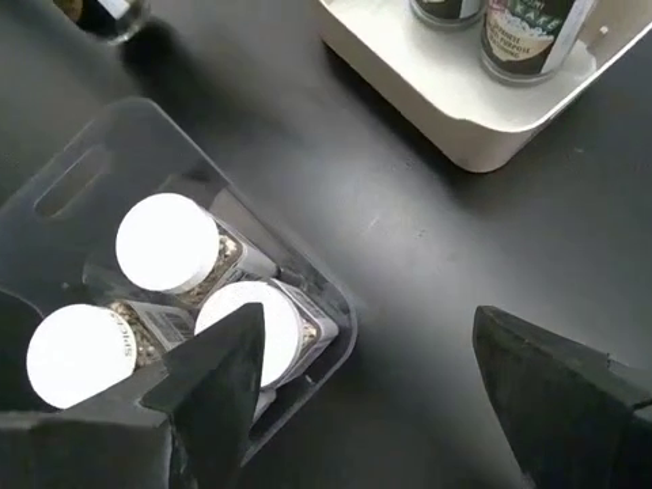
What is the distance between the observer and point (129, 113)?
0.258 meters

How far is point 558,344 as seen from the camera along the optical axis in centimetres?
7.9

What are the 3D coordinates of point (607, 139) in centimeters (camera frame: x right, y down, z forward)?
(18.5, -6.9, 28.3)

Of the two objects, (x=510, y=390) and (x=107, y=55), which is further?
(x=107, y=55)

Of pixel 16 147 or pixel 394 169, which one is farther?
pixel 16 147

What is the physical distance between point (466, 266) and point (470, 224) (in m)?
0.028

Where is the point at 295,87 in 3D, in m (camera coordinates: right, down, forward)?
(-0.023, -0.117, 0.328)

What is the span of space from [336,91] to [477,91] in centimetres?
10.0

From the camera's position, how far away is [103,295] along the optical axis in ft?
1.033

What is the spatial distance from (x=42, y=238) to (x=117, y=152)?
72mm

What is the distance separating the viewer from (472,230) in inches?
11.16

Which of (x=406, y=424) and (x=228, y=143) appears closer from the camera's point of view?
(x=406, y=424)

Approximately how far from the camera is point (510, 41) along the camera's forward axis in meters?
0.261

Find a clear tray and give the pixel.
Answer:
(80, 190)

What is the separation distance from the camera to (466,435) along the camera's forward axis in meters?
0.259

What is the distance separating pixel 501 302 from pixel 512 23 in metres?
0.164

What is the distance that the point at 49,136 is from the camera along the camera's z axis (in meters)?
0.357

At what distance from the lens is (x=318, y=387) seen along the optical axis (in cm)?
27.9
